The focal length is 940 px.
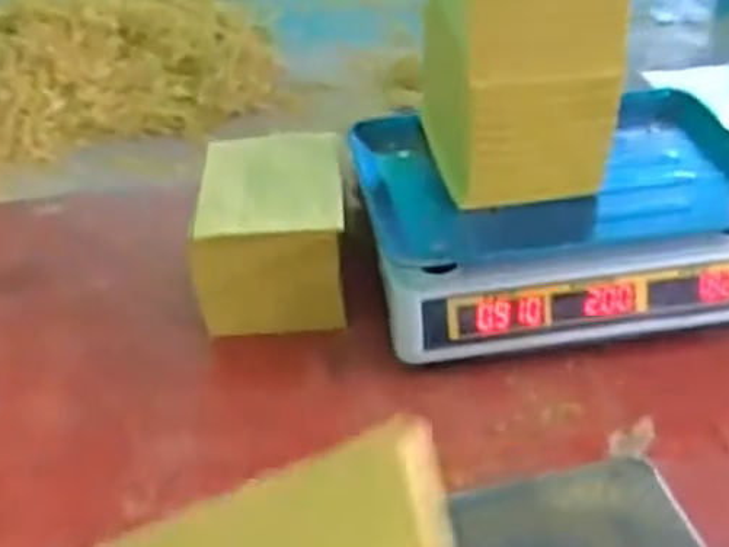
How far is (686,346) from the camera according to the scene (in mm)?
751

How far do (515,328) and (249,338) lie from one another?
0.748ft

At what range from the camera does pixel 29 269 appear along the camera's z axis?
0.90m

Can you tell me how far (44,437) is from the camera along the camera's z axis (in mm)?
724

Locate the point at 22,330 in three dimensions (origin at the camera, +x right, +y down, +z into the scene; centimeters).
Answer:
(-29.8, 5.0, 82.2)

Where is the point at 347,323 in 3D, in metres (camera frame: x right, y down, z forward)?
(-0.014, 0.042, 0.779)

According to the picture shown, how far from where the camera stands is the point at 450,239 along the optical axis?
2.357ft

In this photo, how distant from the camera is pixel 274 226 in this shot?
0.74m

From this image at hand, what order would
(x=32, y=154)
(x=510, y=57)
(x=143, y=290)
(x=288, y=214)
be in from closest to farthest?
(x=510, y=57) < (x=288, y=214) < (x=143, y=290) < (x=32, y=154)

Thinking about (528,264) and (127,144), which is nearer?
(528,264)

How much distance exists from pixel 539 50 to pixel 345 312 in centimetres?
26.0

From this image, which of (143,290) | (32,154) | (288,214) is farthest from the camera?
(32,154)

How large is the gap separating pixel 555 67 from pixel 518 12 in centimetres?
5.2

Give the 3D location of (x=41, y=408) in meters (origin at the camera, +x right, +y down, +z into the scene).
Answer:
(-0.255, 0.106, 0.747)

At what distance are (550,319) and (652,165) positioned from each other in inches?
7.05

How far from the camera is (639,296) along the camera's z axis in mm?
721

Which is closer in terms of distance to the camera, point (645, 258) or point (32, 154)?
point (645, 258)

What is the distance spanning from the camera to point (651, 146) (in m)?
0.81

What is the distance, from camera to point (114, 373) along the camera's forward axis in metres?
0.78

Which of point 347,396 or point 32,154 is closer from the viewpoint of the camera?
point 347,396

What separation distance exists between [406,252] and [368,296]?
94mm

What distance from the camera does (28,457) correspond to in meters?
0.71

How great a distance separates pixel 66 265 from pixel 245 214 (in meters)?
0.24
